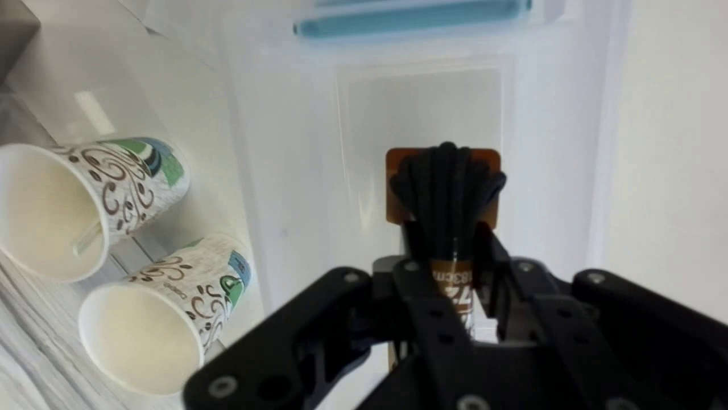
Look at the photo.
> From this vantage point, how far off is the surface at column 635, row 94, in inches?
10.9 inches
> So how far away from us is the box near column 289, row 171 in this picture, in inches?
13.4 inches
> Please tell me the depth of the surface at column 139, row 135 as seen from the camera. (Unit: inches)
13.9 inches
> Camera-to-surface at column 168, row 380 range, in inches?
11.7 inches
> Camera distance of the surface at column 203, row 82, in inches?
12.9 inches
